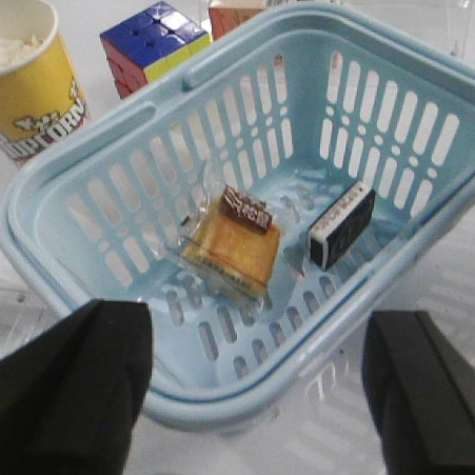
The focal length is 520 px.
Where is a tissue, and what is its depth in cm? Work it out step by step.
Location: (341, 226)
Endpoints: (308, 259), (375, 192)
Apparent size = sqrt((375 - 308)^2 + (259 - 192)^2) = 95 px
Physical size ≈ 8.6 cm
Distance from the camera = focal length * physical size / apparent size = 520 * 8.6 / 95 = 47.1 cm
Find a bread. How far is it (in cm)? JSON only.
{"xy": [234, 243], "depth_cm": 44.3}
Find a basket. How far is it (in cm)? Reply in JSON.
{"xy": [84, 151], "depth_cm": 36.1}
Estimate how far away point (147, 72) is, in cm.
54.6
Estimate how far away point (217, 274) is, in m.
0.430
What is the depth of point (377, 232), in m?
0.507
